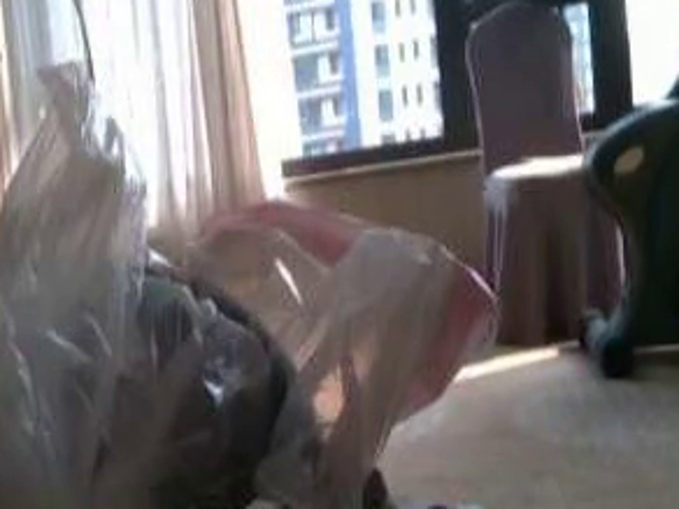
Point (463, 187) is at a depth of 3.1 metres.
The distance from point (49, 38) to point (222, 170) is 0.9 metres.
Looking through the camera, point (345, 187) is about 3.2 metres away.
